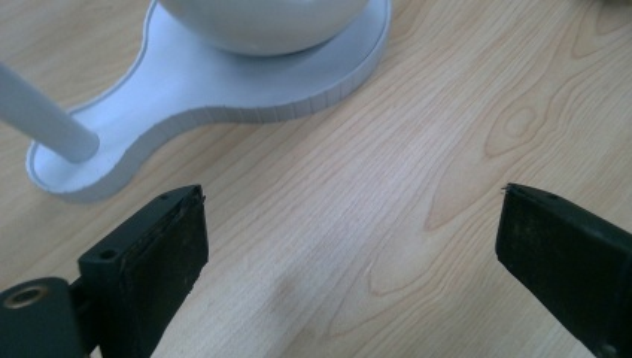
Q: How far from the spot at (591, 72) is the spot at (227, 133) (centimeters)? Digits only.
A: 22.6
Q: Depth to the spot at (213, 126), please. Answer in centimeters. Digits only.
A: 19.8
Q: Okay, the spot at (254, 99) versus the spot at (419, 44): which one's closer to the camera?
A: spot at (254, 99)
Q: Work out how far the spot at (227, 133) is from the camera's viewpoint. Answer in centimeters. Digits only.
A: 19.5
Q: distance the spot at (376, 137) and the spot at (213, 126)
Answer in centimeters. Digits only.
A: 9.8
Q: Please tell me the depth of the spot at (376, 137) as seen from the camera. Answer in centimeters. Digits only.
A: 18.7
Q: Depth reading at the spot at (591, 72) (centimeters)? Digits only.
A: 19.8
